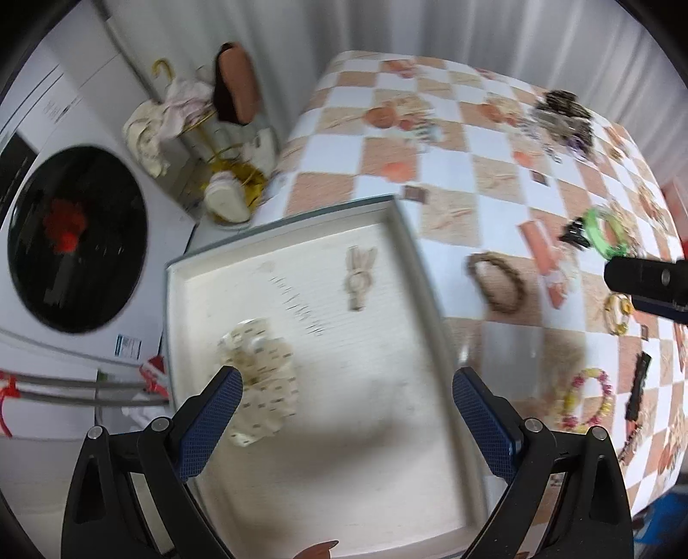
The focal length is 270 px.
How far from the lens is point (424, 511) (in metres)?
0.153

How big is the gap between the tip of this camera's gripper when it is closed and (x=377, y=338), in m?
0.072

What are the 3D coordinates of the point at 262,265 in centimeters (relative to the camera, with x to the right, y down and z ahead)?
(-7.4, -2.5, 22.5)

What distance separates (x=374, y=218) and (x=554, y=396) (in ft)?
0.765

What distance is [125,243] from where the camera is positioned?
0.570 meters

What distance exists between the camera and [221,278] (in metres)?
0.226

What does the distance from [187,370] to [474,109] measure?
0.481m

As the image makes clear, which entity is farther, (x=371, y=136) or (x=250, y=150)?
(x=250, y=150)

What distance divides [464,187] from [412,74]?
277 millimetres

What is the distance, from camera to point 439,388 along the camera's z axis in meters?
0.183

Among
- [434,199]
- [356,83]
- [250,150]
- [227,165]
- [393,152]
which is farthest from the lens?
[227,165]

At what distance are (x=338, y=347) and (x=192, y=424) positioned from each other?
0.139 m

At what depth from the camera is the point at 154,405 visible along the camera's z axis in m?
0.548

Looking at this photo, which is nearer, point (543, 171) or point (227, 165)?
point (543, 171)

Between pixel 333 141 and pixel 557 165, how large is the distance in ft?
1.017

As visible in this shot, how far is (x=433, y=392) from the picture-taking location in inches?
7.23

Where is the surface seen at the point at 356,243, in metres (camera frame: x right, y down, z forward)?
(0.008, -0.043, 0.225)

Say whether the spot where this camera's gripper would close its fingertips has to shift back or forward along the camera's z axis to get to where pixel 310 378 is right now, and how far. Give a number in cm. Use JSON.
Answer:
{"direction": "forward", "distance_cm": 6.2}

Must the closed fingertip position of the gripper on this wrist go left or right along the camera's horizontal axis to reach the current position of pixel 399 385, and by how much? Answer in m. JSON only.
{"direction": "right", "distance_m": 0.039}

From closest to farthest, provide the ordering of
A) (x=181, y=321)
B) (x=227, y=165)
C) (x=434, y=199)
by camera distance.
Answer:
(x=181, y=321) → (x=434, y=199) → (x=227, y=165)

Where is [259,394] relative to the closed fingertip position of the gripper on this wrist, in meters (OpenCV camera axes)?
(-0.060, 0.034, 0.036)

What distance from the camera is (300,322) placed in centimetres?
20.6

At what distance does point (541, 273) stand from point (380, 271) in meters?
0.161

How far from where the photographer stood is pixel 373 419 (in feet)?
0.592

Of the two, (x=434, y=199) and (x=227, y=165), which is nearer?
(x=434, y=199)

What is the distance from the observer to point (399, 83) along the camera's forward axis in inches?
12.44

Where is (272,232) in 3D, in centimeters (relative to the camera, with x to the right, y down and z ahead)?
(-6.1, -5.0, 20.8)
